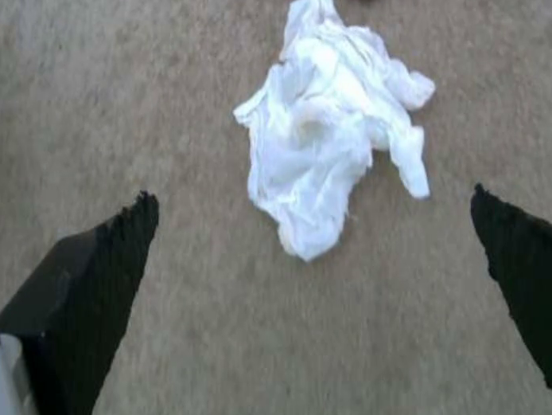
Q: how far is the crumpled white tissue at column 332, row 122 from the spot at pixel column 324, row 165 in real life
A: 1.8 cm.
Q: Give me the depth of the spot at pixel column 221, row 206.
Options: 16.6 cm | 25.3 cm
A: 25.3 cm
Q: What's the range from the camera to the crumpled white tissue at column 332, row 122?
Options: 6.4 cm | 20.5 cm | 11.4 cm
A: 20.5 cm
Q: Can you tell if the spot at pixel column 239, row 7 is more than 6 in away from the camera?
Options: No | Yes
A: Yes
